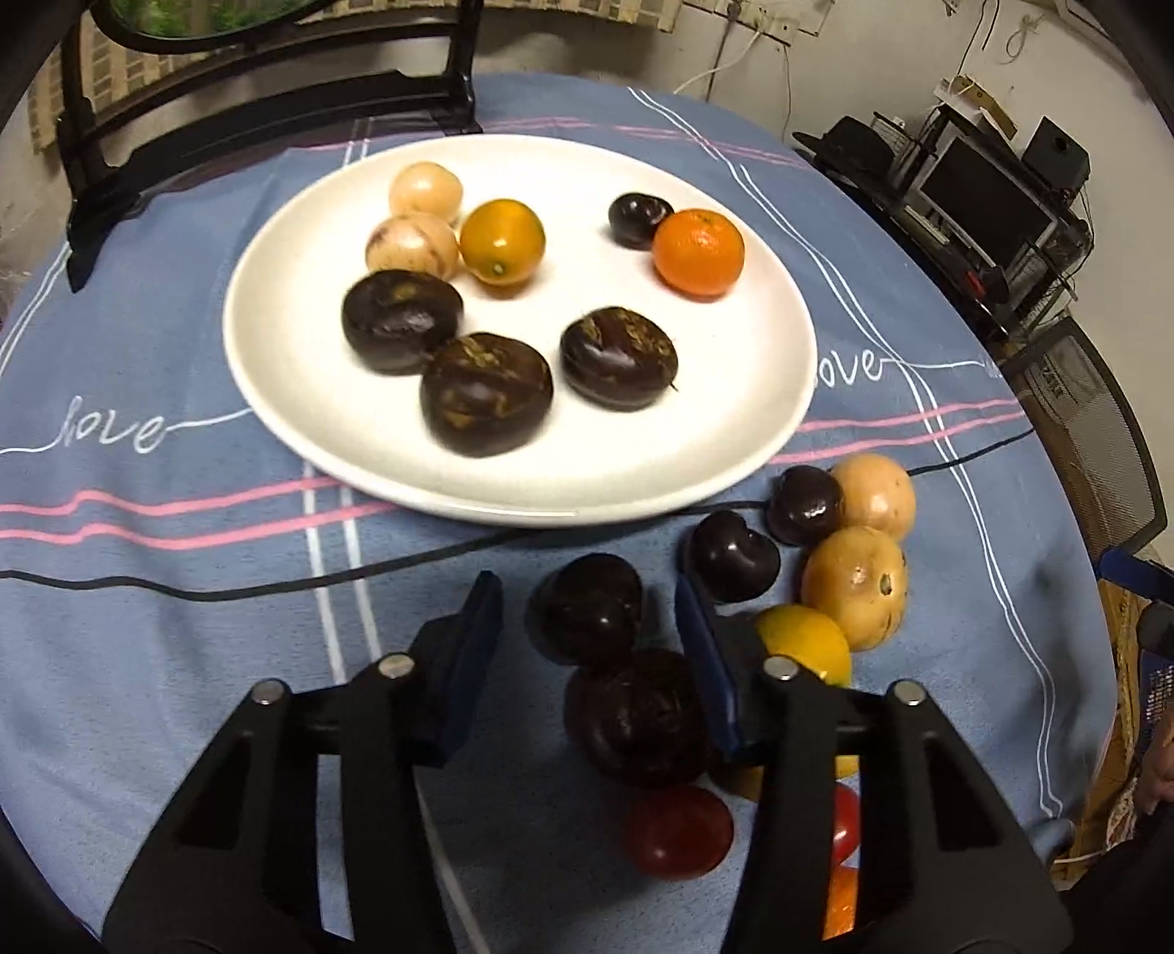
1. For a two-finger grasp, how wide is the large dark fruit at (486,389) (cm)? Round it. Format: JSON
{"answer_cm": 4}
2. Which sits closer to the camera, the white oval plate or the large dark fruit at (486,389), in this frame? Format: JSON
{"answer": "large dark fruit"}
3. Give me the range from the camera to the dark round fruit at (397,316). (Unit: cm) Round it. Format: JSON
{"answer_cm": 14}
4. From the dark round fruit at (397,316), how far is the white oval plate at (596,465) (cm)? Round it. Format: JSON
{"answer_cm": 9}
